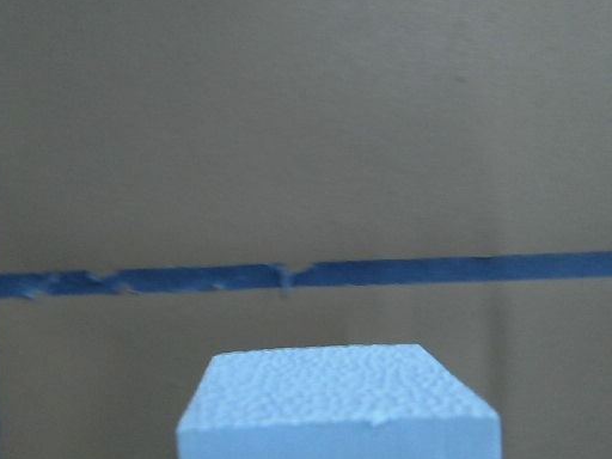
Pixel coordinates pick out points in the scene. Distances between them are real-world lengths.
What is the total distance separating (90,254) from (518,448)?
18.3cm

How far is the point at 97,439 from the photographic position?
21.7cm

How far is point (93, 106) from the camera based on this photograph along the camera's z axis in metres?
0.221

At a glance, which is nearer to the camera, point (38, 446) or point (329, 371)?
point (329, 371)

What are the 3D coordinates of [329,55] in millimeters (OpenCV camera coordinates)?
(9, -70, 221)

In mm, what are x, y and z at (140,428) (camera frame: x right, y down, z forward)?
(-66, 79, 217)

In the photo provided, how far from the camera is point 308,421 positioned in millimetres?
107

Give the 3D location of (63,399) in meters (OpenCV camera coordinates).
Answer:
(-0.097, 0.068, 0.218)

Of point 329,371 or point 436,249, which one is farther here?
point 436,249

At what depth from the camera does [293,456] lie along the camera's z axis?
0.106 meters

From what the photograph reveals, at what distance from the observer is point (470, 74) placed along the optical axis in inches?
8.67

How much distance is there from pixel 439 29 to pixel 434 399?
15.4cm

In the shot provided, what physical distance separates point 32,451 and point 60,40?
16.7 centimetres

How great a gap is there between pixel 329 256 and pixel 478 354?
2.69 inches

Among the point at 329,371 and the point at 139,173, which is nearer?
the point at 329,371

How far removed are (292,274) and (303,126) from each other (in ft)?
0.194

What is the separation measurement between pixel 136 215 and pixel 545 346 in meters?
0.167

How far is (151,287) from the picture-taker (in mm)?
219

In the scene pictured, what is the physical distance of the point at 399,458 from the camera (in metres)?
0.109

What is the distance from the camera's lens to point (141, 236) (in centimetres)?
21.9

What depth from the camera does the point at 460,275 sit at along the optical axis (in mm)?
218
